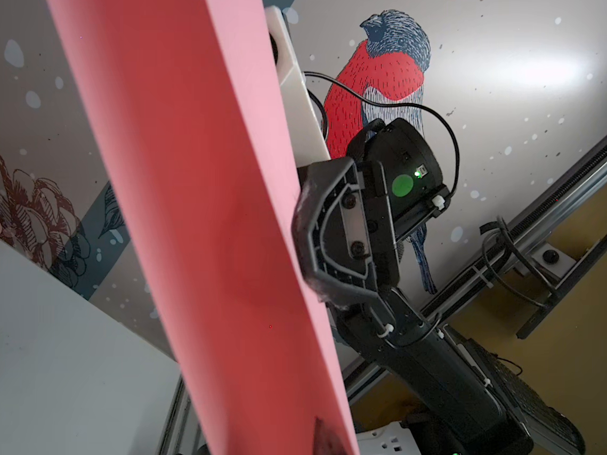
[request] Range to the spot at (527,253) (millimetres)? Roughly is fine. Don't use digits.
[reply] Six hundred sixty millimetres.
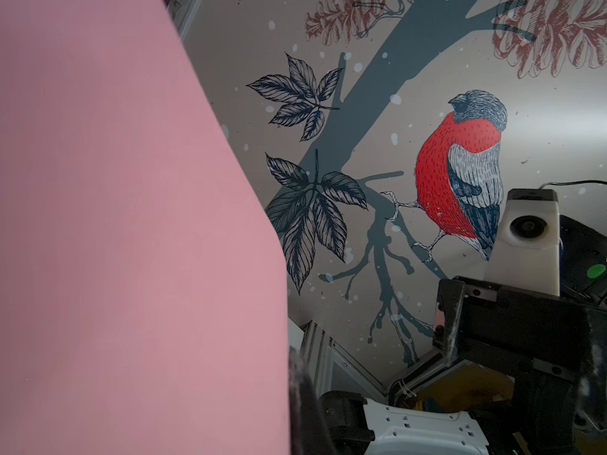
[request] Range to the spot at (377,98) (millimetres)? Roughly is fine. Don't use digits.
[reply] Five hundred sixty-eight millimetres.
